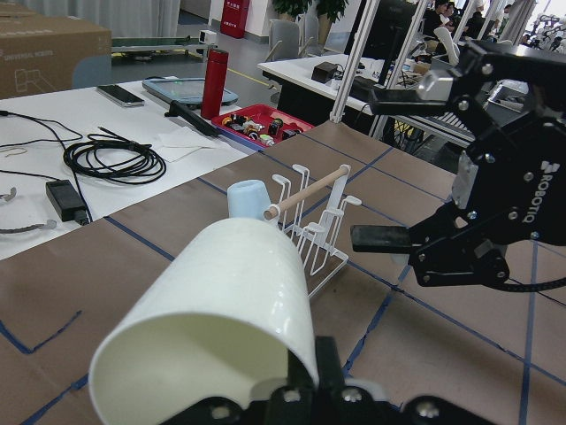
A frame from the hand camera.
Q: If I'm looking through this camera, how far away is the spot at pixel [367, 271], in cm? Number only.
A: 77.7
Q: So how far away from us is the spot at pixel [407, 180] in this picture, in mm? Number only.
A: 1182
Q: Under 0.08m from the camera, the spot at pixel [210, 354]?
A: no
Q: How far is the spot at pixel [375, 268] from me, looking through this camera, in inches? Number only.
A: 31.0
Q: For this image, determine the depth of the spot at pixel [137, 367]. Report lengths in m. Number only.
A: 0.153
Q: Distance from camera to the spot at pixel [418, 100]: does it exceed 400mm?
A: no
